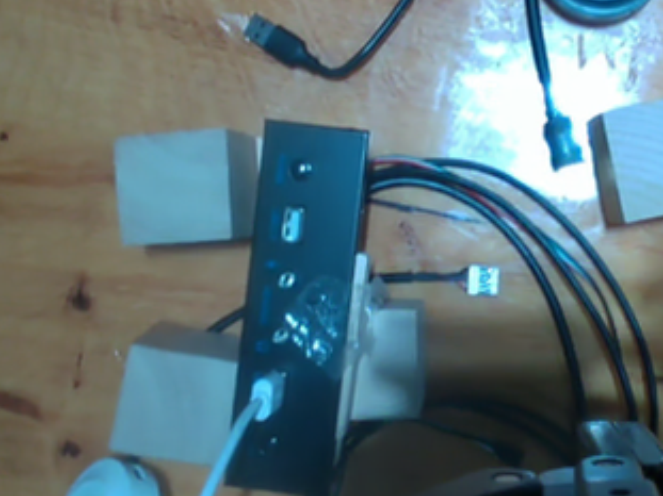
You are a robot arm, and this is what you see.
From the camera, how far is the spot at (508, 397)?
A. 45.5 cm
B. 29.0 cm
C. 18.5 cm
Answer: A. 45.5 cm
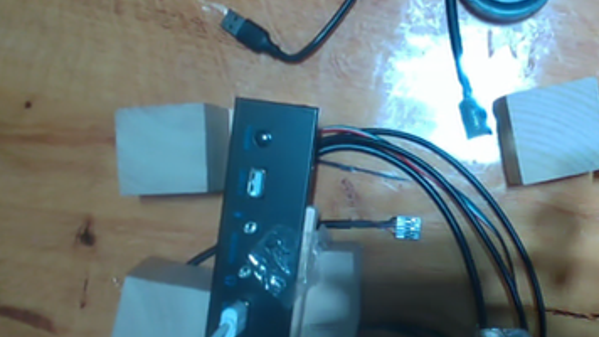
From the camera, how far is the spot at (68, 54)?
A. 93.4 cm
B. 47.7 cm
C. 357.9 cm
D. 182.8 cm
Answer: B. 47.7 cm
